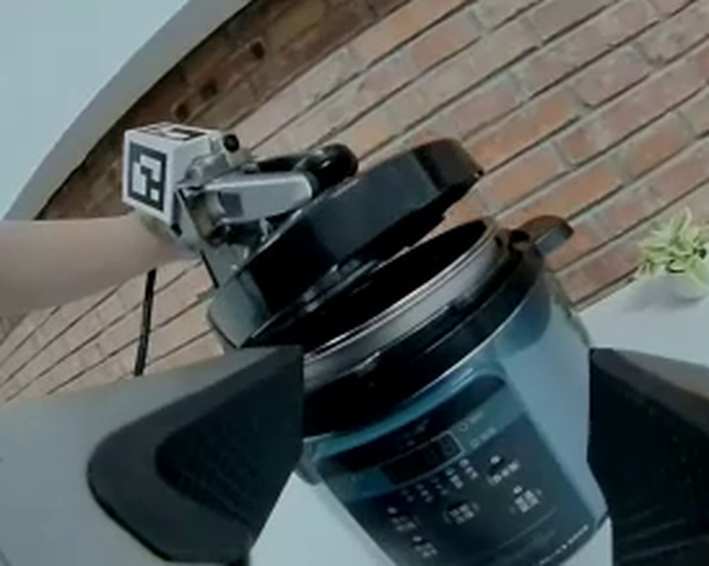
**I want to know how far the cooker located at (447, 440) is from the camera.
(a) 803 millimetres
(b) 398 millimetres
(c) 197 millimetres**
(c) 197 millimetres

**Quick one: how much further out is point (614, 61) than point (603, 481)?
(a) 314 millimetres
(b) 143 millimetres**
(a) 314 millimetres

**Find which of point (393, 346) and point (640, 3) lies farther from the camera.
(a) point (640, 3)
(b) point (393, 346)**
(a) point (640, 3)

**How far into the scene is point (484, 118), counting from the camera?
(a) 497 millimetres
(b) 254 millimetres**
(a) 497 millimetres

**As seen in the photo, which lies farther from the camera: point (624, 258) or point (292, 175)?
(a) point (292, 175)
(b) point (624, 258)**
(b) point (624, 258)

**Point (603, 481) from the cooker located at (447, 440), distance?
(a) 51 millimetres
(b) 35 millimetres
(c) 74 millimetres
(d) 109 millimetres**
(d) 109 millimetres

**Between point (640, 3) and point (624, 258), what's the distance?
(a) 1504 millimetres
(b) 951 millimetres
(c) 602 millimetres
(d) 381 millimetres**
(d) 381 millimetres

